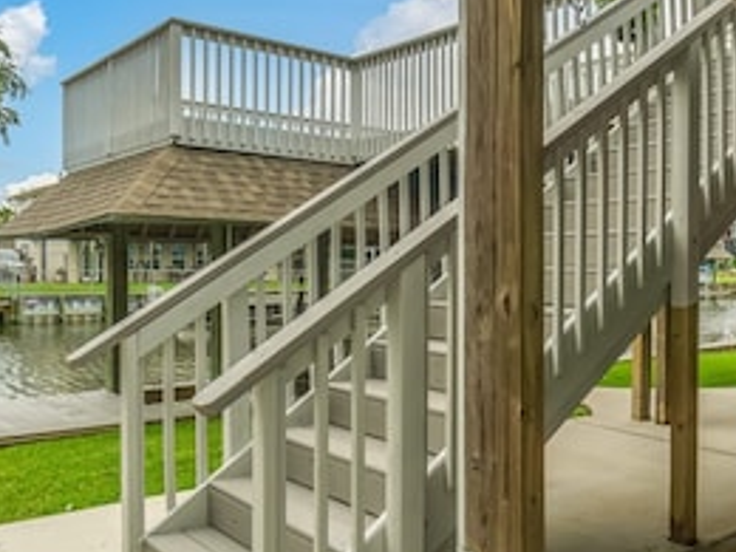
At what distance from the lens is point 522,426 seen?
6.53 ft

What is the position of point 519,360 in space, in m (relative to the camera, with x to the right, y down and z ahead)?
(0.41, 0.23, 1.99)

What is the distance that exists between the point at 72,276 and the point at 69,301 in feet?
61.0

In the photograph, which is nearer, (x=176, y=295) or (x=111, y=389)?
(x=176, y=295)

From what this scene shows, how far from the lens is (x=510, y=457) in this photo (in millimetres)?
1998

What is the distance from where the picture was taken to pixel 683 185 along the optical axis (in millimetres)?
3376

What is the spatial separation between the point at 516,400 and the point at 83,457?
15.5 feet

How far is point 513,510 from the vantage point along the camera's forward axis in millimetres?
1993

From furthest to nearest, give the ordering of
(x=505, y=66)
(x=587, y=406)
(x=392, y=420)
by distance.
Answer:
(x=587, y=406), (x=392, y=420), (x=505, y=66)

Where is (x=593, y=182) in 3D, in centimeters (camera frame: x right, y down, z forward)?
(150, -62, 490)

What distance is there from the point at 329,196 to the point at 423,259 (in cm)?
135

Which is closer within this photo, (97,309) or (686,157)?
(686,157)

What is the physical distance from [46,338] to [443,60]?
15.6m

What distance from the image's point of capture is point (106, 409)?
25.8 feet

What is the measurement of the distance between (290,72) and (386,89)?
102 centimetres

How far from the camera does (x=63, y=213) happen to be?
29.3ft

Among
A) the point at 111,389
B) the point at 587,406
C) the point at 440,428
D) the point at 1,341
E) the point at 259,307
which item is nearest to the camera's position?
the point at 440,428

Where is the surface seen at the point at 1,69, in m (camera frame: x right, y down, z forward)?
(-11.42, -6.74, 29.47)

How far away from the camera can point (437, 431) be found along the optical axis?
3228mm

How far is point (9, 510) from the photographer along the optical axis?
4.65 meters

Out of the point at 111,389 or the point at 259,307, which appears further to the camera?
the point at 111,389

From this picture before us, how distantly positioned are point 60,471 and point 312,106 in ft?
16.0

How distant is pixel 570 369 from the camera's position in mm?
3053
